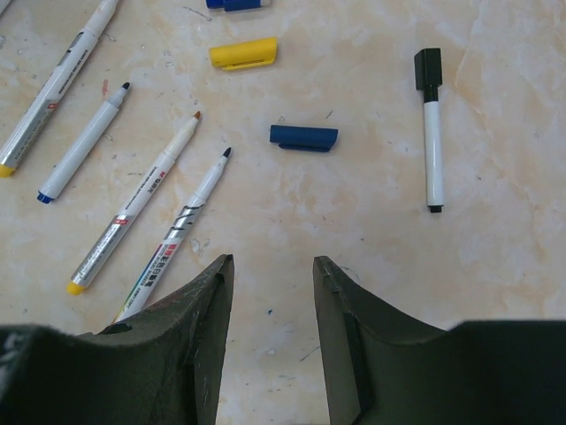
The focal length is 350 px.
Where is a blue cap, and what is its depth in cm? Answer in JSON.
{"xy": [309, 139], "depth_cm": 21.3}
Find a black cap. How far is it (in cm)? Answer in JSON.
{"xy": [429, 57], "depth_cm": 21.7}
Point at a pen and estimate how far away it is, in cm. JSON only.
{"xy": [152, 181], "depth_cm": 20.7}
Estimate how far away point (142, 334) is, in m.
0.071
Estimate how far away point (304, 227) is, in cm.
22.4
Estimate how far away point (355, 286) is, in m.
0.108
